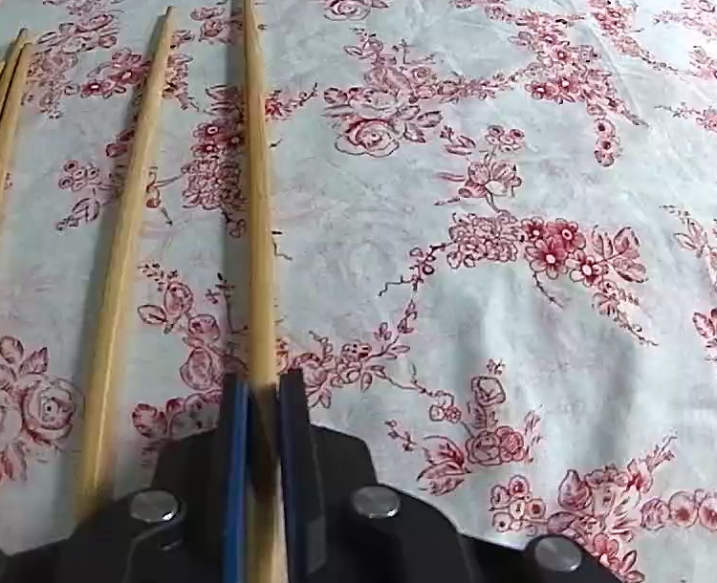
[request] Work out how far point 189,517 is from the camera's viewpoint. Measure in cm.
[reply] 8
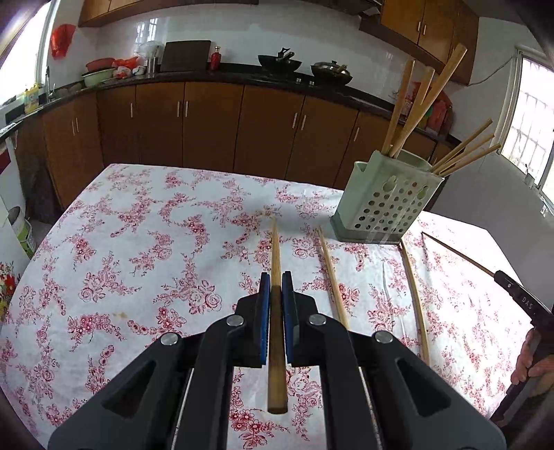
[request] Work out how far point 434,338 is from the camera's viewpoint. Measure in cm.
[reply] 19
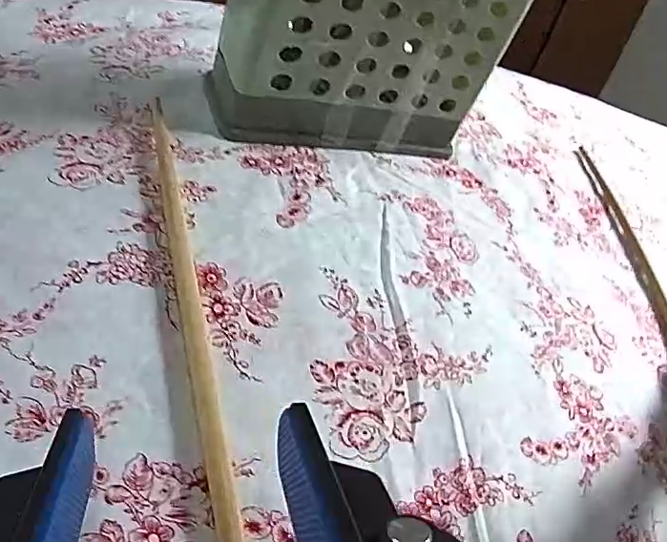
[request] Work out how far point 19,288 is from the camera's viewpoint. Measure in cm.
[reply] 16
